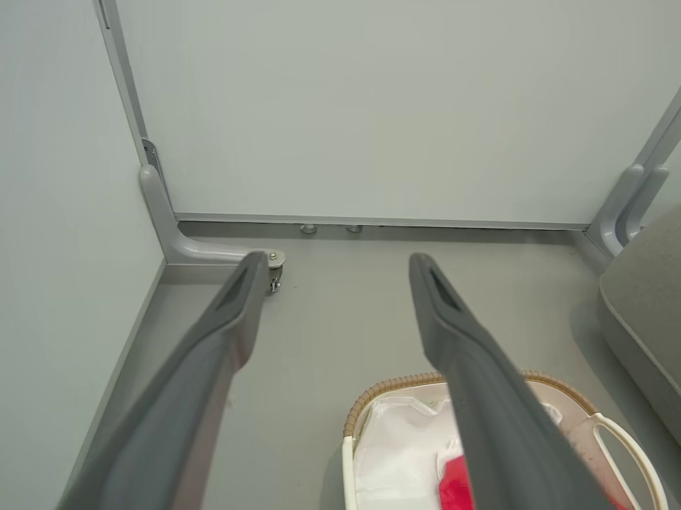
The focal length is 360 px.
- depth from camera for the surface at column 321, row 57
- 53.2 cm
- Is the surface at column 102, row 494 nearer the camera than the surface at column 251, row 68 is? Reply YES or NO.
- YES
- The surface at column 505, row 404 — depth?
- 6.4 cm
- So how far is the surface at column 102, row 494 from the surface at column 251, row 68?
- 59.2 cm
